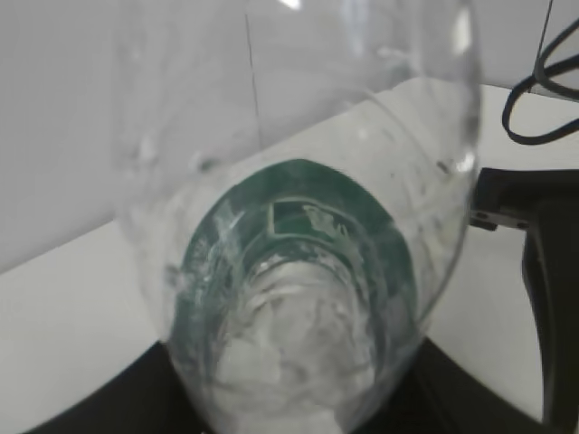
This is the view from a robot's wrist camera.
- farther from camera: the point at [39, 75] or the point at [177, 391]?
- The point at [39, 75].
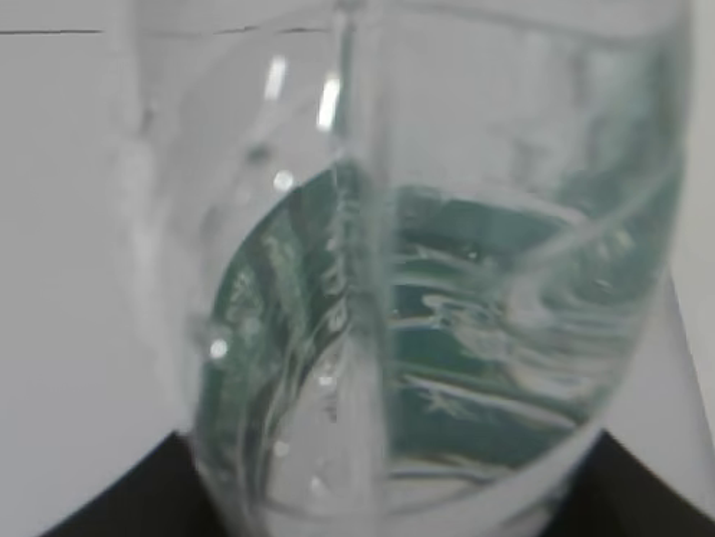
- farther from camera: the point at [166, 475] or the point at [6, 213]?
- The point at [6, 213].
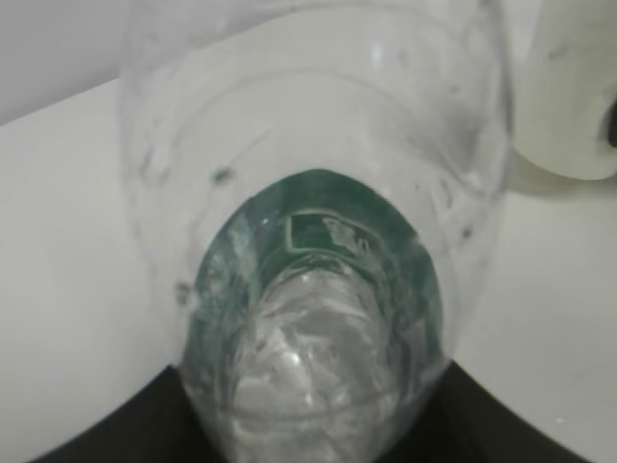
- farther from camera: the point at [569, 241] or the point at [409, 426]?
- The point at [569, 241].
